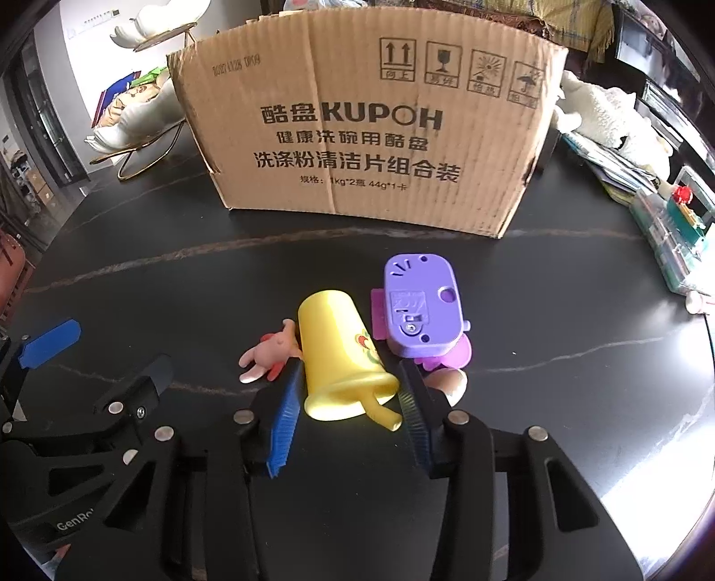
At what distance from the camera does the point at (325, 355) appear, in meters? 0.11 meters.
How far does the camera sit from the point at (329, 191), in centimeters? 19 centimeters.
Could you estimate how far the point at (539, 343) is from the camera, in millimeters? 143 millimeters.
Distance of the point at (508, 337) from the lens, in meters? 0.15 meters.
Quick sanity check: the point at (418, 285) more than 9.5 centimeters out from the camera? Yep.
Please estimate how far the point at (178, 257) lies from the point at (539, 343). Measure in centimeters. 28 centimeters.
